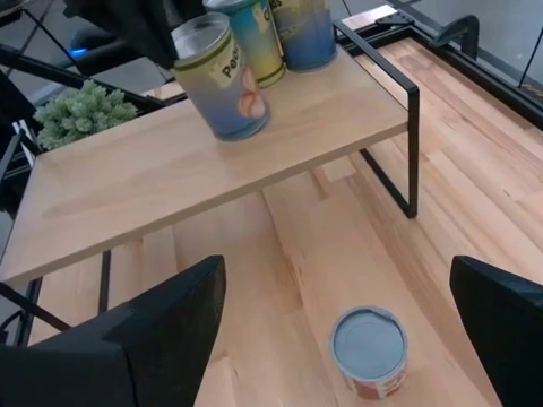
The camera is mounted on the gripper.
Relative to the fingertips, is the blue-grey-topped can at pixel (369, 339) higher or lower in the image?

In the image, the blue-grey-topped can at pixel (369, 339) appears lower than the fingertips.

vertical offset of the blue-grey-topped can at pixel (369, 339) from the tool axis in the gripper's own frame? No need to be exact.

The up/down move of the end effector in its own frame that lines it up with the blue-grey-topped can at pixel (369, 339) is 16 centimeters down.

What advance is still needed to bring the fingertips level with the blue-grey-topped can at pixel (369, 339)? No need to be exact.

16 centimeters.

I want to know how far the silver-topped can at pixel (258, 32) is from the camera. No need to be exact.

Roughly 39 centimeters from the viewpoint.

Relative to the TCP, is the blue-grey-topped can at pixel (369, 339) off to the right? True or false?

True.

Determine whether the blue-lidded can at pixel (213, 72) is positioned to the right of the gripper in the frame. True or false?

False.

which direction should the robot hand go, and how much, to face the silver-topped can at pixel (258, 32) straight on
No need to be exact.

About 6 centimeters to the left and 9 centimeters up.

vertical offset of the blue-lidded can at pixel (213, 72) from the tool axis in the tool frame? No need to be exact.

5 centimeters up in the wrist view.

